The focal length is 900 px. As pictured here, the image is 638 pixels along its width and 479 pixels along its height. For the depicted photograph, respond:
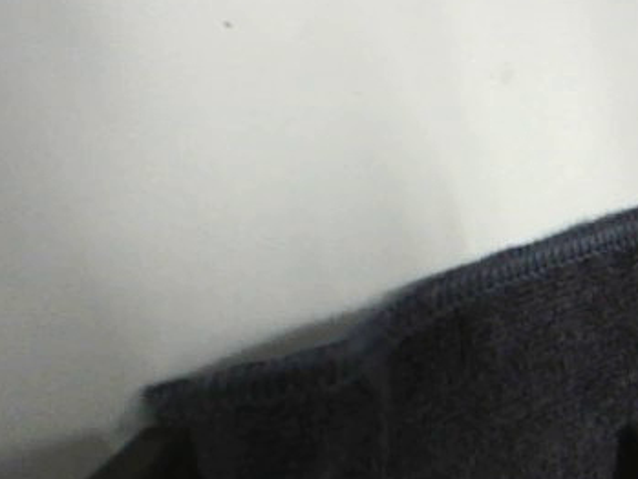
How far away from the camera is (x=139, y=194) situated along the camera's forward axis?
0.123 metres

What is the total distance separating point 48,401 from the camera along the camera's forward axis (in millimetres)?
117

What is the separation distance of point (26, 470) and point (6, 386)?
11 mm

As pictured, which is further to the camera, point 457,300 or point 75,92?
point 457,300

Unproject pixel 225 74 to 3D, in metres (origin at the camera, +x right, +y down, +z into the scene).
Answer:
(-0.013, -0.023, 0.128)

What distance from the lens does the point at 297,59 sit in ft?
0.439

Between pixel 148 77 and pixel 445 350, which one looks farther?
pixel 445 350

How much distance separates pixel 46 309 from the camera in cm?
11.7

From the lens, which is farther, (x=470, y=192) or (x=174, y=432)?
(x=470, y=192)

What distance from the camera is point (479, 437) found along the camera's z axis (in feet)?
0.498

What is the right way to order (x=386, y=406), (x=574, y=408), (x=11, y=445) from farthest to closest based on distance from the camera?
(x=574, y=408) → (x=386, y=406) → (x=11, y=445)

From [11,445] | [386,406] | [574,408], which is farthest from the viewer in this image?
[574,408]

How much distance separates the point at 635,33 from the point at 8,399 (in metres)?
0.127

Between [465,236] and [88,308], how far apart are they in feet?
0.207

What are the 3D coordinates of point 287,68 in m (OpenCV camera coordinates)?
(-0.004, -0.025, 0.133)

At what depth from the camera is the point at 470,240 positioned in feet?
0.495

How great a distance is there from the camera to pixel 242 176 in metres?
0.130

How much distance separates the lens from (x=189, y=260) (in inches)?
4.96

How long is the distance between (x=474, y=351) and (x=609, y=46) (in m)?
0.064

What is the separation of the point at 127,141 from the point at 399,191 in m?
0.044

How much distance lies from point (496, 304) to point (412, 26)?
49mm

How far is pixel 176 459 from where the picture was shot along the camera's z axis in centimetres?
11.1

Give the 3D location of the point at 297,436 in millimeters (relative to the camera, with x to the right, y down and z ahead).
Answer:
(-3, 29, 134)
